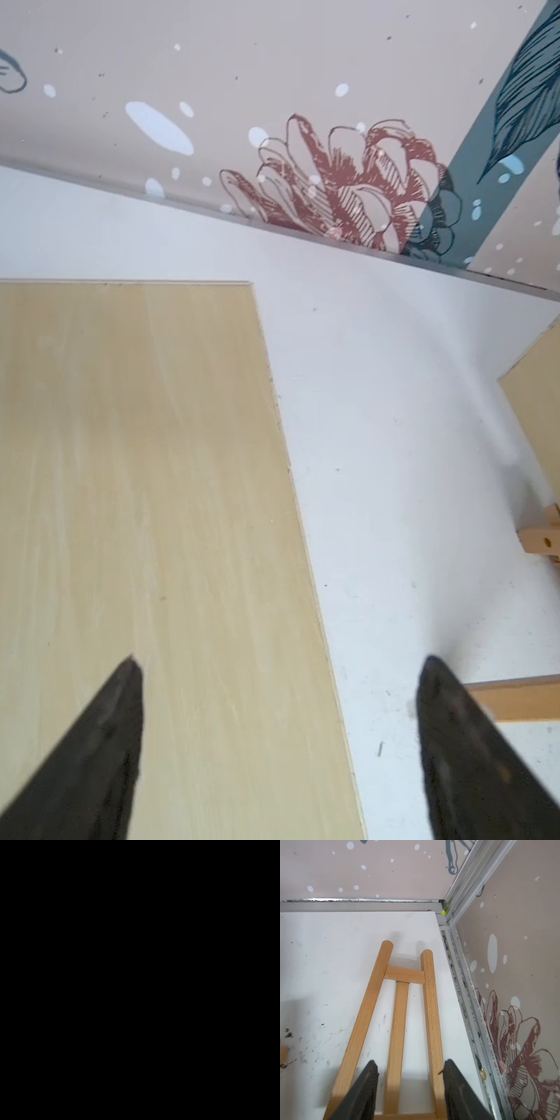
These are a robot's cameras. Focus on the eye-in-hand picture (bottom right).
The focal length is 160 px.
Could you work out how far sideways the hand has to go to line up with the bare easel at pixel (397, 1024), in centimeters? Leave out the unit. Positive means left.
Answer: 2.2
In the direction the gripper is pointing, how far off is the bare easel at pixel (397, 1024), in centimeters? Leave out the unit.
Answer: 12.0
